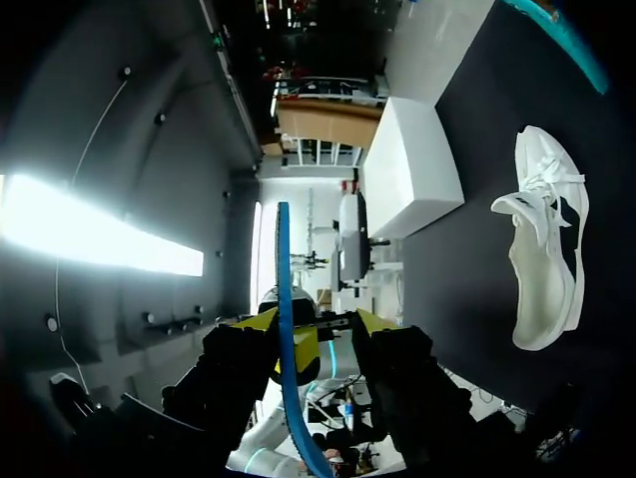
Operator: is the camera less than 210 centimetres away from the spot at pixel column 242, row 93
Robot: no
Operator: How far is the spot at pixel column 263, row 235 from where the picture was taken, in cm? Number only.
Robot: 489
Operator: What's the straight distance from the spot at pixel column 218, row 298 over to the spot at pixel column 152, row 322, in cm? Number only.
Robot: 220
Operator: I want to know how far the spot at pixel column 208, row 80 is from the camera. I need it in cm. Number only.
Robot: 246
